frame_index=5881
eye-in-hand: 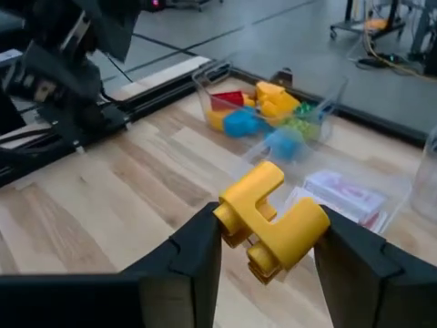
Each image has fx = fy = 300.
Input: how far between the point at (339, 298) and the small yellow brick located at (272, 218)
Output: approx 2.8 cm
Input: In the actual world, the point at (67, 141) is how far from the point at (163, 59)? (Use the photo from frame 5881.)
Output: 289.0 cm
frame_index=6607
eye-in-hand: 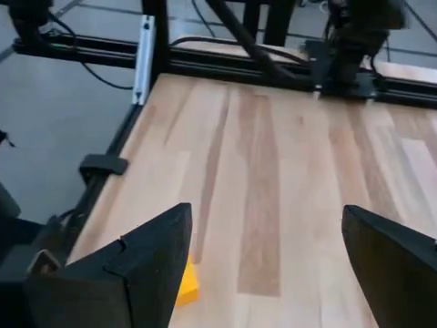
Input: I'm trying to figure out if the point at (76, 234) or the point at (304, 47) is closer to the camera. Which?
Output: The point at (76, 234) is in front.
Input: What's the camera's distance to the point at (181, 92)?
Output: I'd estimate 55.7 cm.
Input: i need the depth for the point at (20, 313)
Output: Around 3.8 cm.
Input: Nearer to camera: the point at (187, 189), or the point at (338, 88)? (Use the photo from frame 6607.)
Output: Should be the point at (187, 189).
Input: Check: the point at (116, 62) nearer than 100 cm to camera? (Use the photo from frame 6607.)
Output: yes
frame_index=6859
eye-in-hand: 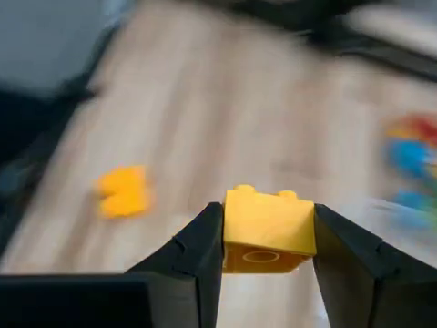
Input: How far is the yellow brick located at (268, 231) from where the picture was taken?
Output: I'd estimate 9.0 cm.
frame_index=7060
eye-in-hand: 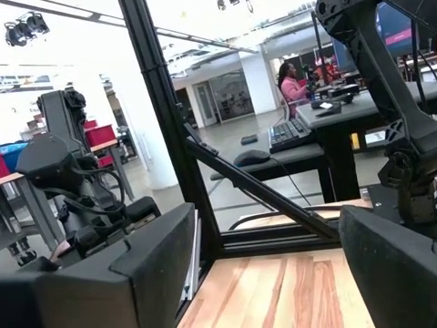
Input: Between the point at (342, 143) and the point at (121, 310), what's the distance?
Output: Roughly 88.3 cm in a straight line.
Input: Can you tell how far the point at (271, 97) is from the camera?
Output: Estimated at 458.8 cm.
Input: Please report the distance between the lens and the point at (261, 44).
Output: Depth: 455.1 cm.
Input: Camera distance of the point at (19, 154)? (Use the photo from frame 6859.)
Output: Approximately 41.3 cm.
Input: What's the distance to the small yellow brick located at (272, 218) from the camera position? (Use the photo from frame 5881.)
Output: Roughly 8.8 cm.
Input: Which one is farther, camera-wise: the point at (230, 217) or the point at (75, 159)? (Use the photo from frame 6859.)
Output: The point at (75, 159) is deeper.
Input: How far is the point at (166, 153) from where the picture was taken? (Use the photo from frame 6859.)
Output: Estimated at 45.2 cm.
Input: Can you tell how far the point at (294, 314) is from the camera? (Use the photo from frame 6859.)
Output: About 39.8 cm.
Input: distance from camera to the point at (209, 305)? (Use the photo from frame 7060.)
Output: It's 45.0 cm away.
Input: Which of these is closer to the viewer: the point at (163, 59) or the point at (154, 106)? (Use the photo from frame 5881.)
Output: The point at (154, 106) is closer.
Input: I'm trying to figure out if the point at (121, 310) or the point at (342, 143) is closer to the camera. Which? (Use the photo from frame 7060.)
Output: the point at (121, 310)
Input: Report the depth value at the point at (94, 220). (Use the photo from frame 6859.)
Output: Somewhere near 40.5 cm.
